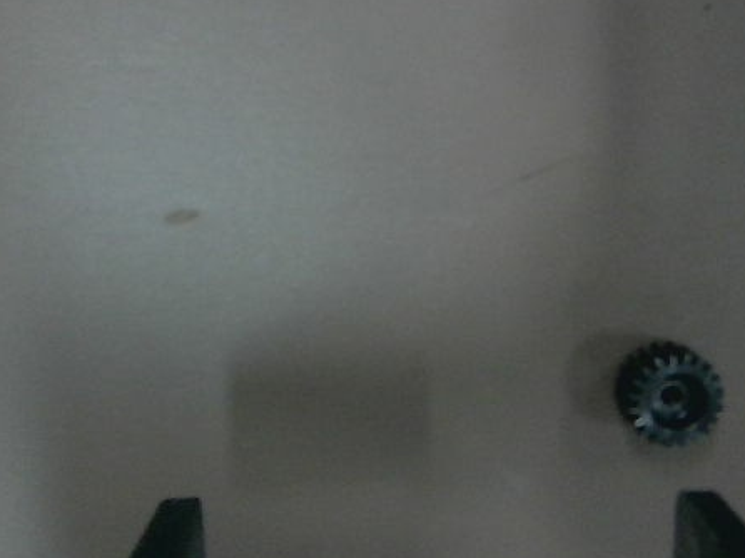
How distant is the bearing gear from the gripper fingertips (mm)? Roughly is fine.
62
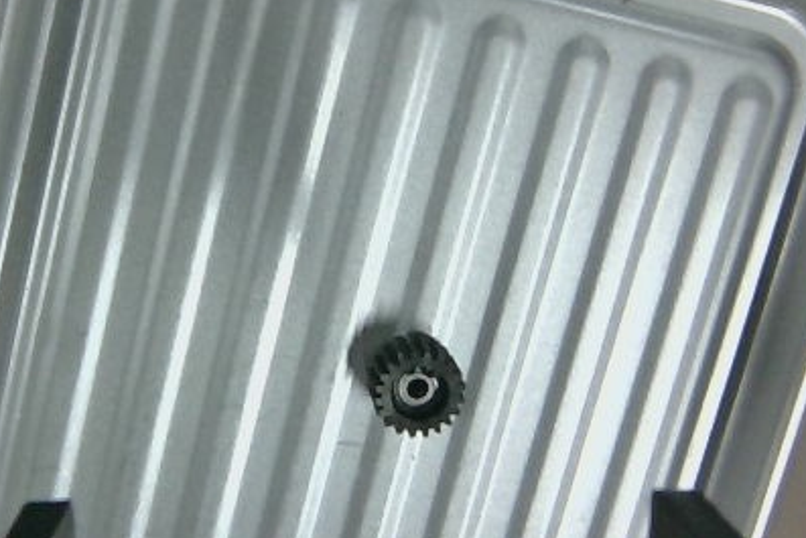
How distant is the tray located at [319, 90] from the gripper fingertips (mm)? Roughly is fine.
96
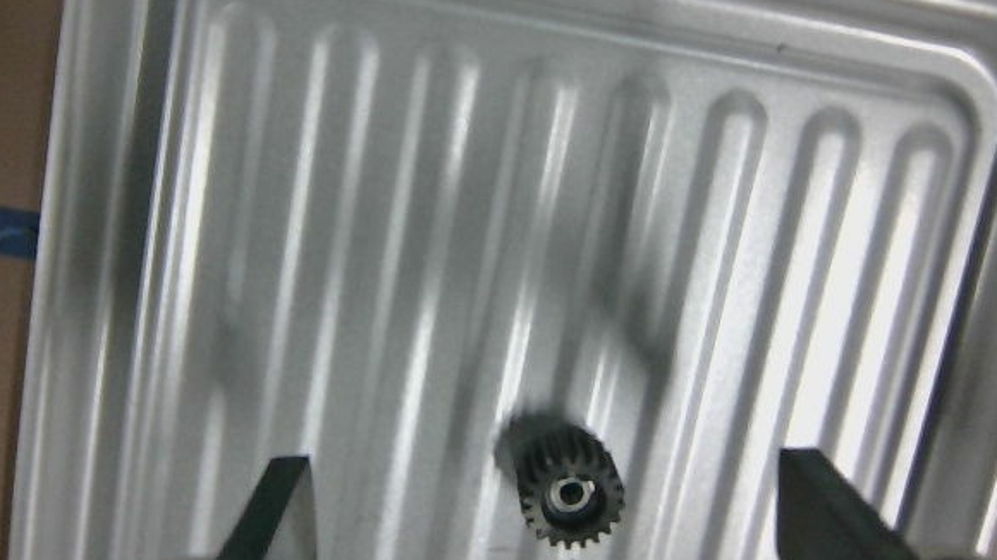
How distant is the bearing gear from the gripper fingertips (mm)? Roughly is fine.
8
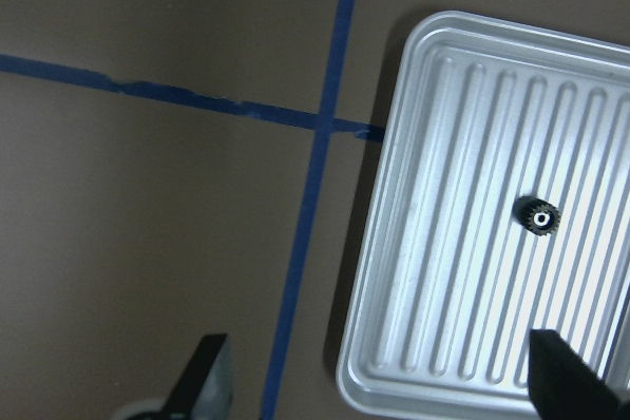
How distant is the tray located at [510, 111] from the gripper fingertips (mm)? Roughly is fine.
200
